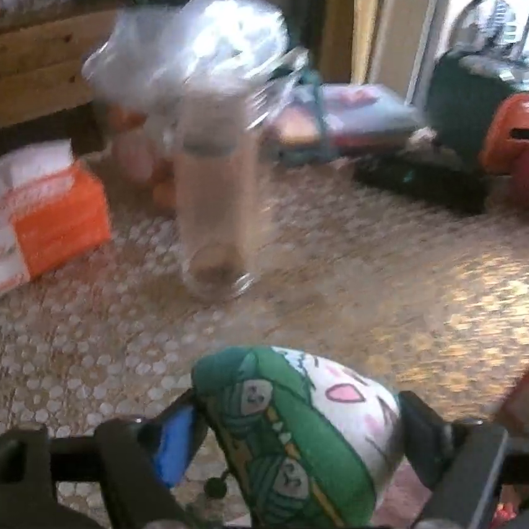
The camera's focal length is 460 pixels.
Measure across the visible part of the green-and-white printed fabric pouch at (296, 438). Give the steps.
Physical span ≈ 5.1 cm
Edges: (216, 438), (401, 438)
Span in the image = 401 - 216 = 185 px
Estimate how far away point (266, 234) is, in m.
0.445
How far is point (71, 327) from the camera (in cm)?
33.9
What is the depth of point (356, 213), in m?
0.489
